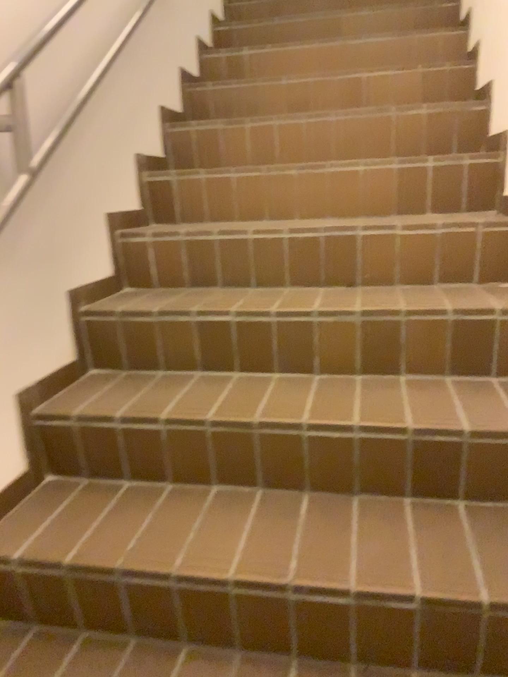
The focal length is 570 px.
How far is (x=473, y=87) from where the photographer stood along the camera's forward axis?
6.82ft

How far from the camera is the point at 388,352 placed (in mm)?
1407

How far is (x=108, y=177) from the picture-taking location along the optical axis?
1791 mm

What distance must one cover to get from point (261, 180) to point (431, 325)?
34.9 inches

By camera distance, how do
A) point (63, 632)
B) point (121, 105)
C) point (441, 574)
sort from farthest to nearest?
point (121, 105) > point (63, 632) > point (441, 574)

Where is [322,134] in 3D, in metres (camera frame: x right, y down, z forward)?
(0.26, -0.74, 2.14)

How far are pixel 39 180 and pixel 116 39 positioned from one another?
0.71 m

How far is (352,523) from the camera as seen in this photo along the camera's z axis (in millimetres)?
1142

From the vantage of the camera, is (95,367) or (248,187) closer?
(95,367)

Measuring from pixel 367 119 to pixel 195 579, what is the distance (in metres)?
1.78

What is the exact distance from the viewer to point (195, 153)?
7.15 ft

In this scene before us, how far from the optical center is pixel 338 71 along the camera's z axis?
8.20 feet

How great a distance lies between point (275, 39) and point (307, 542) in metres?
2.55

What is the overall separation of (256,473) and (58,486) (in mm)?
474

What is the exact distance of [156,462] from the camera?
4.24 ft

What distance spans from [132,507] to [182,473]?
0.13 m

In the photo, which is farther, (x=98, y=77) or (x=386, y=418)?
(x=98, y=77)

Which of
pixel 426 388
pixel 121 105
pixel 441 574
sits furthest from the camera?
pixel 121 105

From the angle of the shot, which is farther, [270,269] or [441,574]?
[270,269]

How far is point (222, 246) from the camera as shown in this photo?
1700 mm

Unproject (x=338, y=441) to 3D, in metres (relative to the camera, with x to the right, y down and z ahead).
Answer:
(0.18, 0.23, 1.18)

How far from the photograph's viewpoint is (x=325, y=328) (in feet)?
4.64

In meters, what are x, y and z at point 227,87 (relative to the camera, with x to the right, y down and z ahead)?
(-0.11, -1.08, 2.52)
